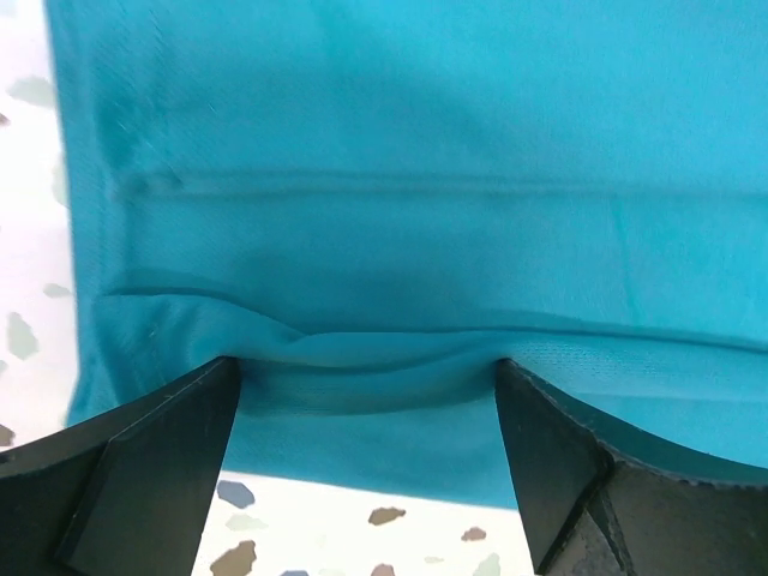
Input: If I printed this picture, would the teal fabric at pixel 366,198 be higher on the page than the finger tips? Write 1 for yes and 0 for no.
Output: 1.
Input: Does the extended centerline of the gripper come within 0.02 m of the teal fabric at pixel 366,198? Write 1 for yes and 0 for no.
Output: 0
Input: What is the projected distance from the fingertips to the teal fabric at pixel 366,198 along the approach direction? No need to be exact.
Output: Still 3 cm.
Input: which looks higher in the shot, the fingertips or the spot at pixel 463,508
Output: In the shot, the fingertips appear higher than the spot at pixel 463,508.
